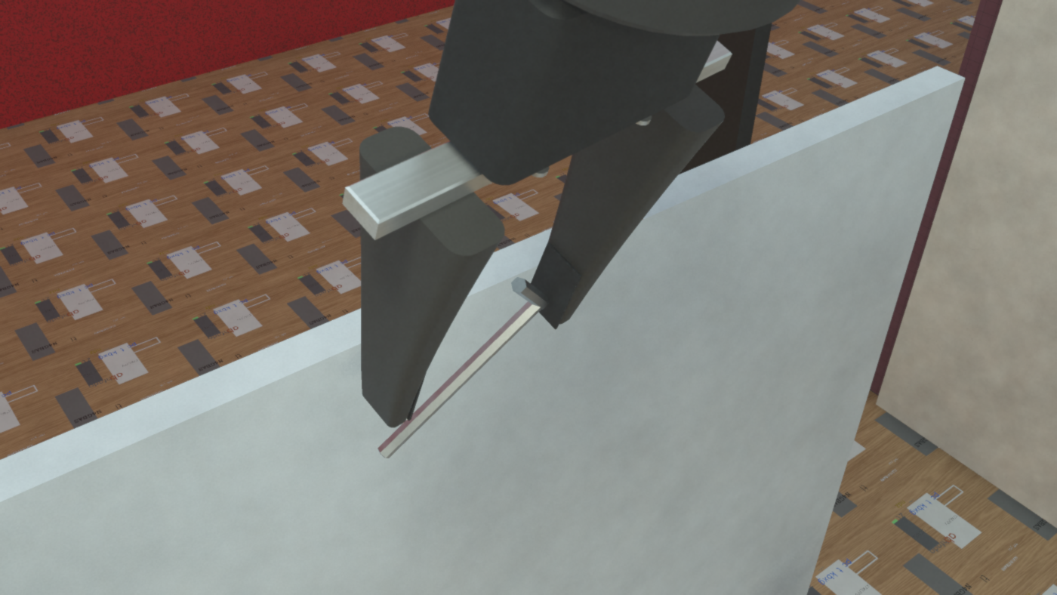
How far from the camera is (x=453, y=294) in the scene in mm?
231

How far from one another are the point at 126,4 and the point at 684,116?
250.1 cm

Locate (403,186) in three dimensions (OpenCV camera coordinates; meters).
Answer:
(-0.025, -0.023, 0.214)

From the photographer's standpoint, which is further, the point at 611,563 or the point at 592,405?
the point at 611,563

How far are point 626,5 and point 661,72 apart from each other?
54mm

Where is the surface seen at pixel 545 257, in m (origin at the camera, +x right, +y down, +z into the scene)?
(0.005, -0.012, 0.320)

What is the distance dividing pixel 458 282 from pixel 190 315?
1787 millimetres

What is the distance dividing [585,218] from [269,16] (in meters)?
2.61

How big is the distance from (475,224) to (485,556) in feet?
1.27

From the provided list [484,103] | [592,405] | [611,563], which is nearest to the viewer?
[484,103]

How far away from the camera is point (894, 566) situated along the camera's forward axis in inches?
59.23

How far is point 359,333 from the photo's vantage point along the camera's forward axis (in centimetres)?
43.5

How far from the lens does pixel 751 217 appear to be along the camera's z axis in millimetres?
570

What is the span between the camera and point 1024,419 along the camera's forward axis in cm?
154.0

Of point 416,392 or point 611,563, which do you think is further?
point 611,563

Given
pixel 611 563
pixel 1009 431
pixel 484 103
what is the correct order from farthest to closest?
1. pixel 1009 431
2. pixel 611 563
3. pixel 484 103

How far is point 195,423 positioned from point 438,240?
0.715ft

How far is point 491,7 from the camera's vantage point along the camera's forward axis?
7.57 inches

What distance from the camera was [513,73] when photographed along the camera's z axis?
19.6 cm

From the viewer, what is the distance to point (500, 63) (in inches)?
7.76

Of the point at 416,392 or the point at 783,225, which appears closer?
the point at 416,392

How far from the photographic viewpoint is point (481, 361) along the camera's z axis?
32.5cm

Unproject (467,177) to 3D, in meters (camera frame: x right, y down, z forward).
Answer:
(-0.013, -0.025, 0.220)
